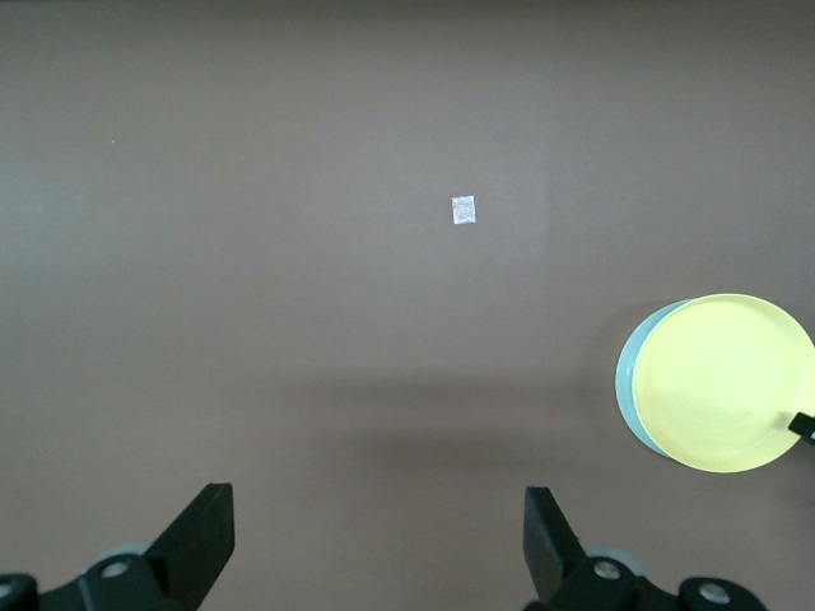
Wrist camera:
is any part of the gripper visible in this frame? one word Yes
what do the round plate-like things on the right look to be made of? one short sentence They look like smooth plastic.
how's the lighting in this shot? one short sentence It's fairly dim and uneven, with soft shadows on the surface.
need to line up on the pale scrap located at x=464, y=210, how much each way 7 centimeters to the right and 14 centimeters up
